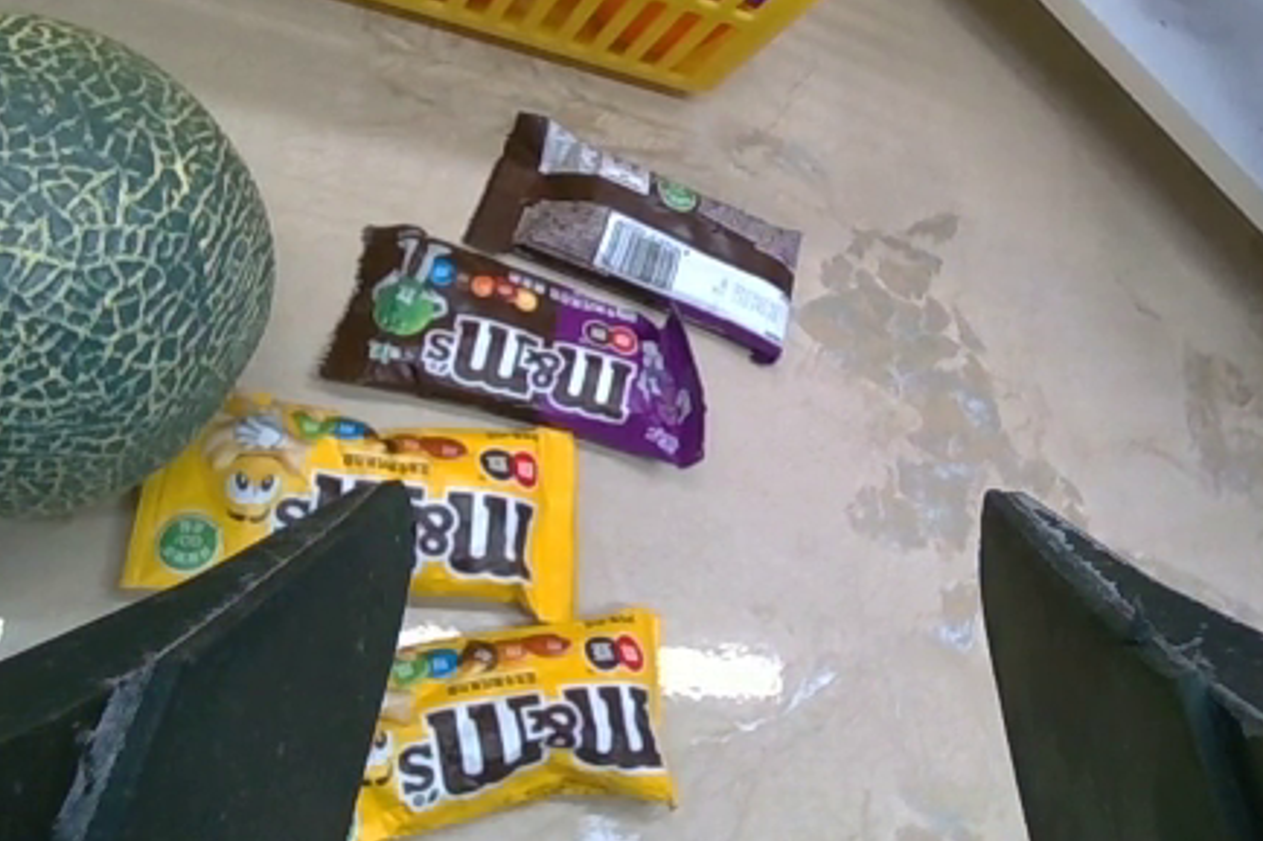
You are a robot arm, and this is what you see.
What would a ruler say the purple packet at pixel column 440, row 324 is, lengthwise? -> Around 12.2 cm long.
Which of the purple packet at pixel column 440, row 324 or the green melon-like ball is the shorter distance from the camera? -> The green melon-like ball is closer.
The yellow packet at pixel column 507, row 717 vs the brown packet at pixel column 566, row 205, which is nearer the lens? -> The yellow packet is in front.
